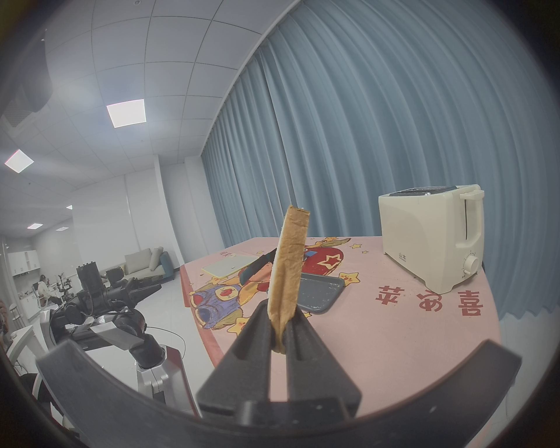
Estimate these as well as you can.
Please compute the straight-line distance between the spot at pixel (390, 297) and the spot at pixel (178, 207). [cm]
approx. 440.6 cm
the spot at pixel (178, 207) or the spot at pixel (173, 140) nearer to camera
the spot at pixel (173, 140)
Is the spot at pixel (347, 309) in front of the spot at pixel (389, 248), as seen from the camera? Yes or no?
yes
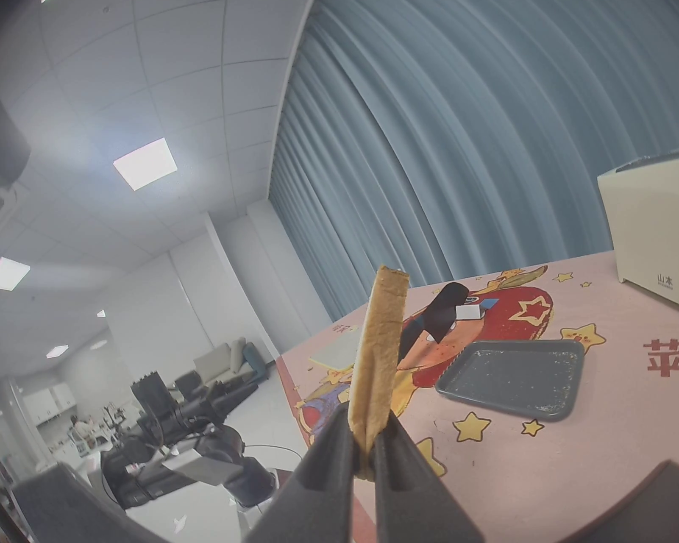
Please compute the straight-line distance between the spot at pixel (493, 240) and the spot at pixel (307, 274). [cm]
approx. 345.8 cm
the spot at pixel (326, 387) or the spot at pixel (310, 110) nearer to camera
the spot at pixel (326, 387)
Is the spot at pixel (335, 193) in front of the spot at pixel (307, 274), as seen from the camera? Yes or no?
yes
